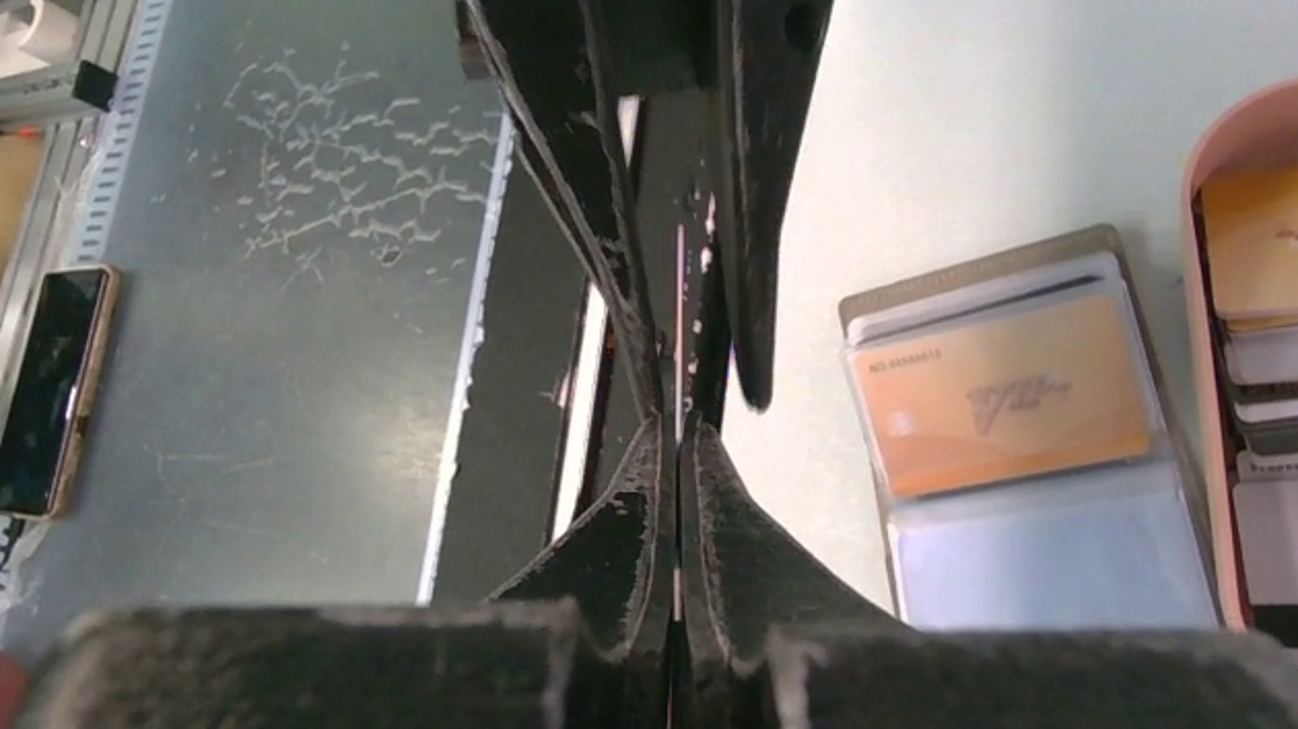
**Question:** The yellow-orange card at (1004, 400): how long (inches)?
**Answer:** It comes to about 3.5 inches.

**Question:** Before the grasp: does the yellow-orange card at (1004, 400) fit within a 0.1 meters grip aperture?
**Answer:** Yes.

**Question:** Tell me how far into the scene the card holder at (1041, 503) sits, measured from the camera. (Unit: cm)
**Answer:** About 29.7 centimeters from the camera.

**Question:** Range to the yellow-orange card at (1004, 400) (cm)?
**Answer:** 30.2 centimeters, roughly.

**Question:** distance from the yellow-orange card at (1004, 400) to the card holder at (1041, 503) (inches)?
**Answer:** The distance is about 1.4 inches.

